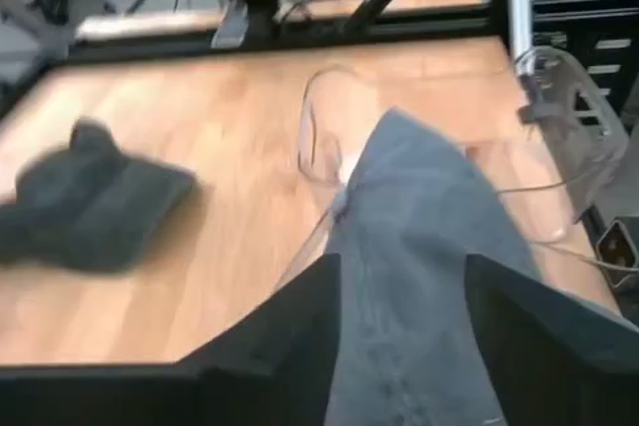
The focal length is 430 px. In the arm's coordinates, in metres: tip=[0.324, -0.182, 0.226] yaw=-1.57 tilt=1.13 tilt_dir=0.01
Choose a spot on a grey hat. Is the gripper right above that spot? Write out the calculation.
Grey hat: at (97, 195)
Where the gripper would land: below the picture
Error right in the picture ≈ -0.275 m
Error up in the picture ≈ 0.231 m
Picture right, in the arm's axes = (cos(yaw), sin(yaw)) = (cos(-1.57), sin(-1.57)) = (0.001, -1.000)
Picture up, in the arm's axes = (-sin(yaw), cos(yaw)) = (1.000, 0.001)
Move = error right × picture right + error up × picture up = -0.275 × (0.001, -1.000) + 0.231 × (1.000, 0.001) = (0.231, 0.275) m
New position = tip + move = (0.324, -0.182) + (0.231, 0.275) = (0.555, 0.093) m
Distance to move = √(0.231² + 0.275²) = 0.359 m
Lined up (within 0.02 m)? 0.359 ≥ 0.02, so no
